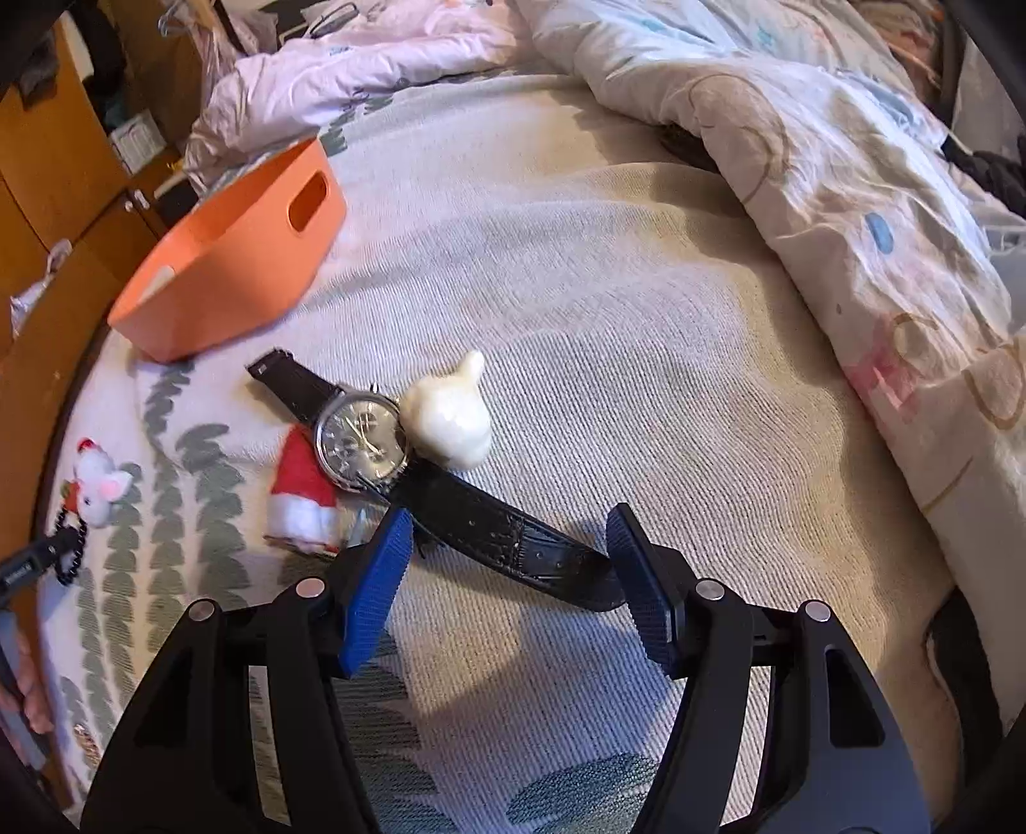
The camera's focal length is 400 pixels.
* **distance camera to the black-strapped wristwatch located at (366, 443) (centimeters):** 13.2
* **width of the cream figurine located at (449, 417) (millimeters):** 28
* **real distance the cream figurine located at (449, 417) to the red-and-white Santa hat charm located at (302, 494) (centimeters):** 5.9
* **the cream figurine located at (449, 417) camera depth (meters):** 0.118
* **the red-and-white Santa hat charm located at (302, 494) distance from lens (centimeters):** 12.1
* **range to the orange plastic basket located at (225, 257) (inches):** 6.0
